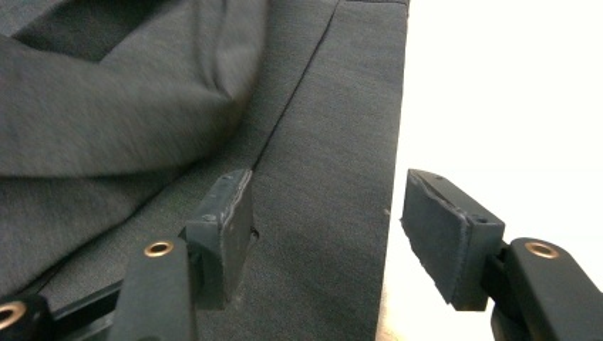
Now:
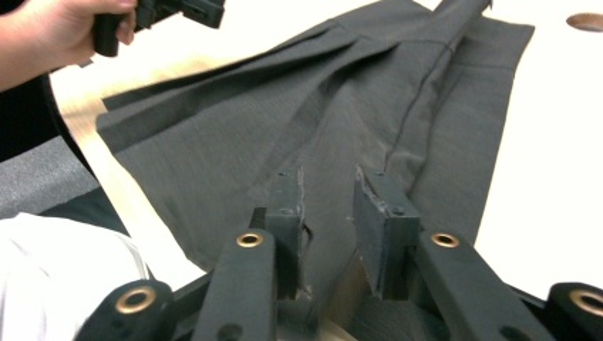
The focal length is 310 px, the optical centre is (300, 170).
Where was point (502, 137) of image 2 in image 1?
[401, 122]
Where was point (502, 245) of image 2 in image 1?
out of view
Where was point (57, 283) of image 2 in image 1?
out of view
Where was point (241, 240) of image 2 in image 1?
on the gripper
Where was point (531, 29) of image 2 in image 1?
out of view
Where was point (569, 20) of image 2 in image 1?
out of view
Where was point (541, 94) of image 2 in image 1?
[446, 42]
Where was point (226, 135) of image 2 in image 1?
out of view
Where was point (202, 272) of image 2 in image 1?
out of view
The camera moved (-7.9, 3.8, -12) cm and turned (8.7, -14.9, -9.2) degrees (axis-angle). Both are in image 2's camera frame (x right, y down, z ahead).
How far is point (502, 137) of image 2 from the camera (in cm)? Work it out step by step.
Match in image 1: (401, 122)
Lens distortion: small
Corrected for the turn = (401, 122) rotated by (-8.7, 14.9, 9.2) degrees = (503, 192)
Shift in y = 192 - 137 = 55 px
Pixels from centre = 192 - 170 = 22 px
Depth = (focal length · move down - pixels from centre · move ahead) / shift = (310 · 3.8 - 22 · (-12)) / 55 = (1178 - (-264)) / 55 = 1442 / 55 = 26.2 cm
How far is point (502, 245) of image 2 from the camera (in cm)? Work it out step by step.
Match in image 1: out of view, so can't triangulate
Estimated depth ≈ 20.4 cm
